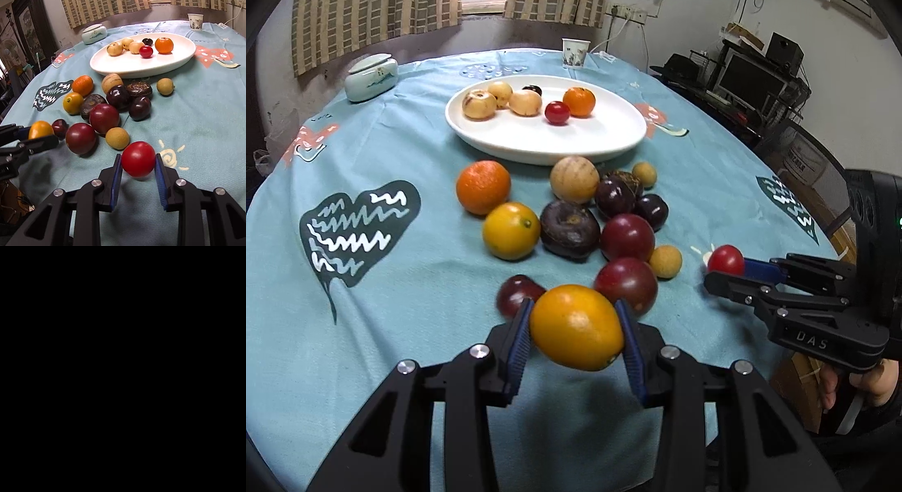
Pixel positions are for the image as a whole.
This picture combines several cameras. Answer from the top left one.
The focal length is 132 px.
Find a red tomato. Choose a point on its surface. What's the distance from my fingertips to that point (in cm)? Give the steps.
Where the fingertips would meet: at (140, 161), depth ≈ 12.9 cm
Red tomato: at (138, 158), depth ≈ 10.1 cm
Ahead = object depth − fingertip depth = 10.1 − 12.9 = -2.8 cm
Right of the fingertips ≈ -0.2 cm
Down from the fingertips ≈ -1.0 cm
Total distance = √(ahead² + right² + down²) = √((-2.8)² + (-0.2)² + (-1.0)²) = 3.0 cm
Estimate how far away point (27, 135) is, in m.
0.136
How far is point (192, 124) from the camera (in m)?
0.159
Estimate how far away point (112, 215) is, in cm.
10.6
